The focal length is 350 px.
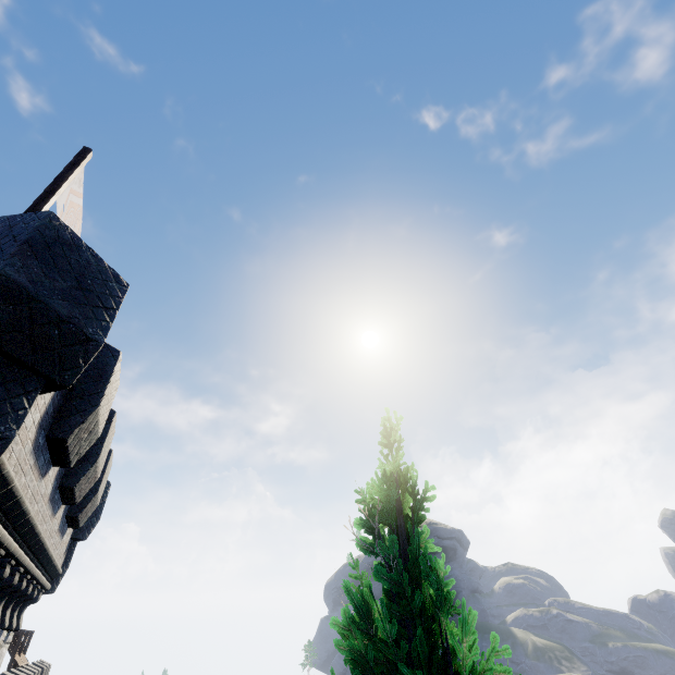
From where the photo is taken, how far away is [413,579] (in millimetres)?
2520

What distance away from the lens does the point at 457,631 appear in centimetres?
256

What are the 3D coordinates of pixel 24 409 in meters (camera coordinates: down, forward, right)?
(0.80, 3.79, -3.45)

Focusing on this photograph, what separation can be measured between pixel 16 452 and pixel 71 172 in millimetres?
5743

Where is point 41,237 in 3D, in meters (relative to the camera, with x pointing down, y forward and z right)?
(-1.18, 4.12, -3.52)

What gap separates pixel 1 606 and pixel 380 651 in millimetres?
8880

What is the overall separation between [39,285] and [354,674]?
4.76 m

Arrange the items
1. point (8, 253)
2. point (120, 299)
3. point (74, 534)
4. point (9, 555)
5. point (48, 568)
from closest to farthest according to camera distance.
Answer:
point (8, 253), point (120, 299), point (9, 555), point (48, 568), point (74, 534)

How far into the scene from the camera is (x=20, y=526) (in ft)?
17.6

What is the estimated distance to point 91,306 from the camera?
15.0ft

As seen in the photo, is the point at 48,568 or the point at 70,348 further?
the point at 48,568

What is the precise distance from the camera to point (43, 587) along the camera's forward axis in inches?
351

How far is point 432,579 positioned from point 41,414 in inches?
212

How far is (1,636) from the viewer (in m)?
7.79

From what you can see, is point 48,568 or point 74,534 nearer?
point 48,568

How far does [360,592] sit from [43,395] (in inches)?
187

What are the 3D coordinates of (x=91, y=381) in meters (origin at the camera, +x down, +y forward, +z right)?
(0.77, 5.98, -4.25)

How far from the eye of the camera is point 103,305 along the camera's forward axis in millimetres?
4753

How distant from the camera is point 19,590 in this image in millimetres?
6888

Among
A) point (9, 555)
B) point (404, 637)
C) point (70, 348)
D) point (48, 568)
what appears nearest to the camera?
point (404, 637)

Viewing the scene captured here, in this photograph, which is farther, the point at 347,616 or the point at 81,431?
the point at 81,431

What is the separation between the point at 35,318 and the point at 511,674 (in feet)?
17.3

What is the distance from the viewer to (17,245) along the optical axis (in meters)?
3.86
